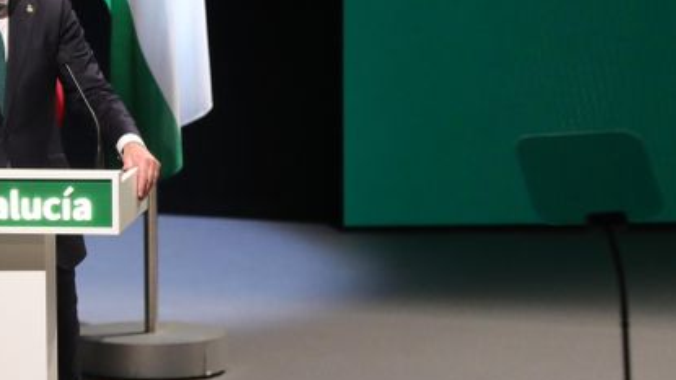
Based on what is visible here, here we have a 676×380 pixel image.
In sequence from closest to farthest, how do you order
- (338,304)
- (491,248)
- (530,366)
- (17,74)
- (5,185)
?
1. (5,185)
2. (17,74)
3. (530,366)
4. (338,304)
5. (491,248)

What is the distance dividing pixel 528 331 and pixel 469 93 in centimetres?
466

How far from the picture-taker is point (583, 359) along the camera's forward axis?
39.5ft

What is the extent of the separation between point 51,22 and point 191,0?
4.48 meters

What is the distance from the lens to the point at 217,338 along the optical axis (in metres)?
11.7

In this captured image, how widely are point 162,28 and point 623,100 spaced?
6.40 m

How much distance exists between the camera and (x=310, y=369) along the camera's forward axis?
11847 millimetres

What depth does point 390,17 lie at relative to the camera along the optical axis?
17.5 m

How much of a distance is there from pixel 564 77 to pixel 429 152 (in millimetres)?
751

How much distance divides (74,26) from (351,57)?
10224 millimetres

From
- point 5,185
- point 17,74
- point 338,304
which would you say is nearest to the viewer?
point 5,185

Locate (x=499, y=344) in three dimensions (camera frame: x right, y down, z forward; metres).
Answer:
(0.55, 0.52, 12.57)

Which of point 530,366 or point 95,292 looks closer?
point 530,366

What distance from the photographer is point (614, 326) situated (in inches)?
518

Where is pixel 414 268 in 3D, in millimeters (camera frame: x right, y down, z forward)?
(330, 337, 15958)

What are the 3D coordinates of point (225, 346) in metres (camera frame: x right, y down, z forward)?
(-0.36, 0.50, 11.92)

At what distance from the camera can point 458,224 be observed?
1787 centimetres

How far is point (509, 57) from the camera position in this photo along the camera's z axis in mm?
17520

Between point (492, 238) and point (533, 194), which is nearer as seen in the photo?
point (533, 194)

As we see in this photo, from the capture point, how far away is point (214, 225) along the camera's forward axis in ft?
60.7

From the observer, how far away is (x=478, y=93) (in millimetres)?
17566

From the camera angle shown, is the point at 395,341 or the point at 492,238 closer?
the point at 395,341

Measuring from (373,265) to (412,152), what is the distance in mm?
1654
